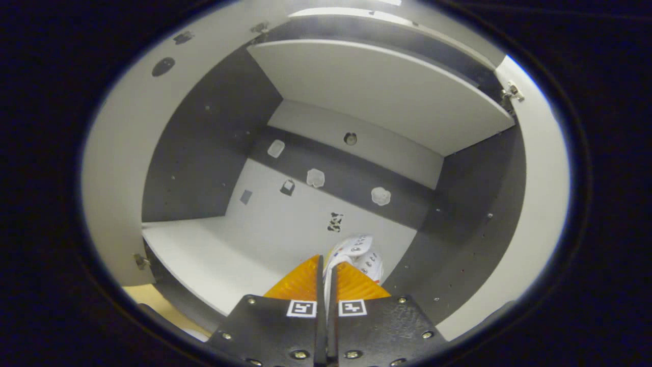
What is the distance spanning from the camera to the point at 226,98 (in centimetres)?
23.5

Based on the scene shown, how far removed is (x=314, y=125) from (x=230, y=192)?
0.315m

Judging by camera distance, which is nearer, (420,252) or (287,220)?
(420,252)

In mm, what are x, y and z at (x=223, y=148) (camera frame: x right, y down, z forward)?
(-232, -99, 306)

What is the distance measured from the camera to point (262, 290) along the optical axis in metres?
0.208

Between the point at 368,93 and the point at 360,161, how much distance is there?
18.2 cm

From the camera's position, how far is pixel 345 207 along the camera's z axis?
0.375 metres

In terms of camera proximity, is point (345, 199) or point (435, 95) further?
point (345, 199)

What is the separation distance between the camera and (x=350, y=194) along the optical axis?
0.377 meters

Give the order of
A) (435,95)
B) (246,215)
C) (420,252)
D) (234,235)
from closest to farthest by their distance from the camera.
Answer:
(435,95) < (420,252) < (234,235) < (246,215)

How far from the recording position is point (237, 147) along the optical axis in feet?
1.159

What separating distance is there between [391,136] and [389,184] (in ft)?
0.468

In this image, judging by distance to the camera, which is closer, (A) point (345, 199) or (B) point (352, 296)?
(B) point (352, 296)

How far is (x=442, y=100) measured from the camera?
7.60 inches

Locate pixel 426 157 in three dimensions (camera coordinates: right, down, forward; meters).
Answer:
(0.258, -0.087, 0.361)

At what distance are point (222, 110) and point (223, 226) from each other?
32.1 cm

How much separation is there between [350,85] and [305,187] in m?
0.284

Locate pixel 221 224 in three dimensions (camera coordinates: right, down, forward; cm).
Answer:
(-28.1, 11.3, 36.4)

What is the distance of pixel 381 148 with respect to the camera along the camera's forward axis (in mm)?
378

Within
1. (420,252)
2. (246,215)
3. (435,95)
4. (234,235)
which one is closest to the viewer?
(435,95)

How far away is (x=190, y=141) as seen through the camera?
20.6cm

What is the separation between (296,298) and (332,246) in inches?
12.39

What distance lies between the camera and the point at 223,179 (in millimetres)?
356
